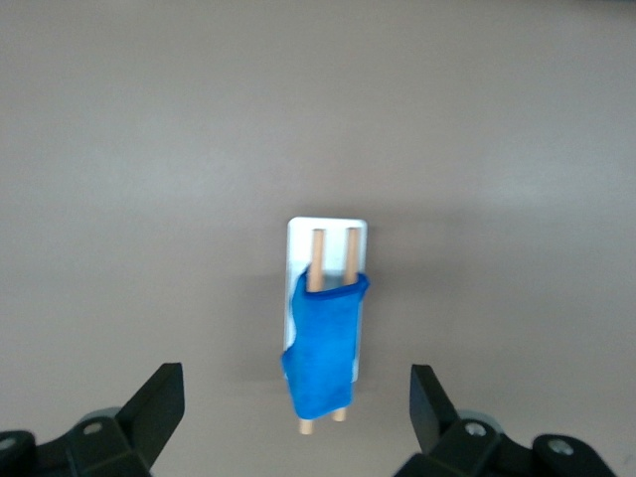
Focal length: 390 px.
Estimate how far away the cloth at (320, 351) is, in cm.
45.3
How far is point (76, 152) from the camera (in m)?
0.520
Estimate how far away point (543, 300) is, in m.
0.576
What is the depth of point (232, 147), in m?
0.529
